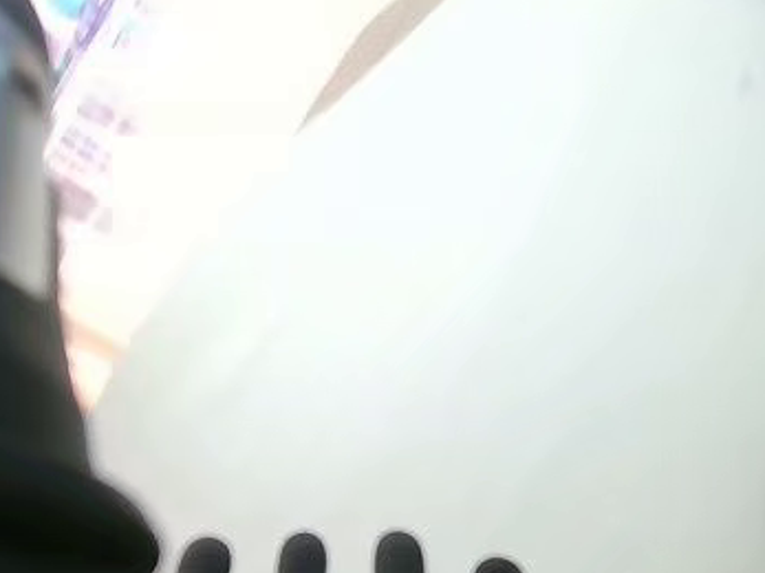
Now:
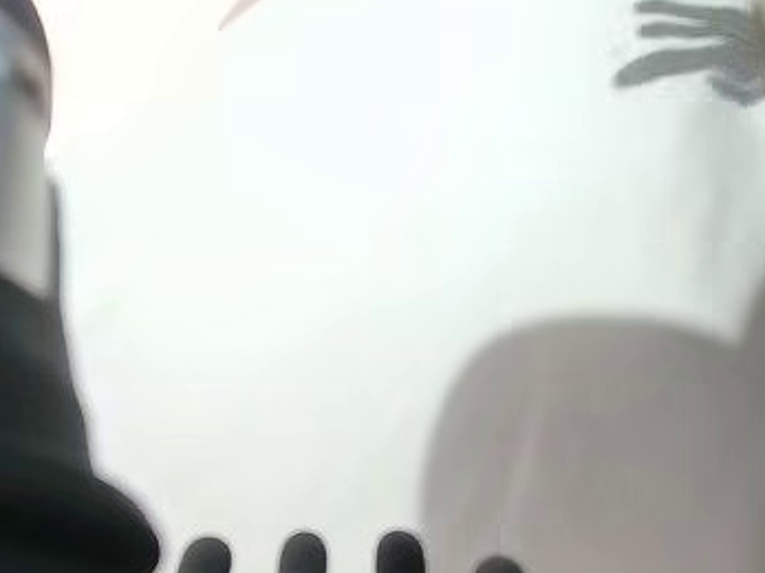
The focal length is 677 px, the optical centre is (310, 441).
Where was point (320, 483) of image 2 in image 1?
[462, 521]
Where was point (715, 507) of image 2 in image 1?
out of view
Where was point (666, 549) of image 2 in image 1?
out of view
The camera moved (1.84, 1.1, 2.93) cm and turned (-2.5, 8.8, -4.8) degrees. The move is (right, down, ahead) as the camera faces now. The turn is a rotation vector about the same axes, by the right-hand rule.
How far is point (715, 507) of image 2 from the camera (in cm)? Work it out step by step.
In image 1: out of view, so can't triangulate
Estimated depth ≈ 30.1 cm
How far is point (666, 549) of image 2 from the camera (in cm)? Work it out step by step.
In image 1: out of view, so can't triangulate
Estimated depth ≈ 29.9 cm
